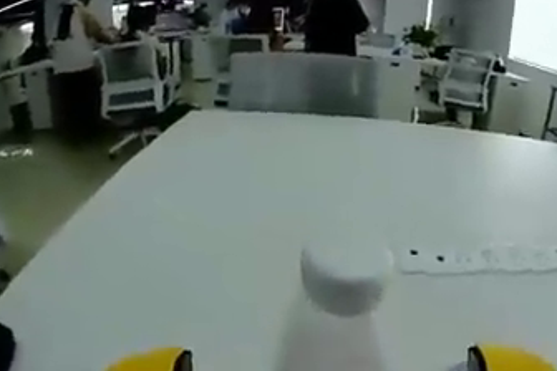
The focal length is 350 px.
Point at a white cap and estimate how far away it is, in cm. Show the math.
Location: (343, 269)
Opposite edges: (302, 277), (387, 277)
Size in pixels = 387 − 302 = 85 px
Real size ≈ 2.8 cm
Depth = focal length × real size ÷ size in pixels = 350 × 2.8 ÷ 85 = 11.5 cm
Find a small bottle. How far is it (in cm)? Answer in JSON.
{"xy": [329, 366], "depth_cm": 12.1}
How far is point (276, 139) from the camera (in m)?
0.716
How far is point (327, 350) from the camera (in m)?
0.120
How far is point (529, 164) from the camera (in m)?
0.733
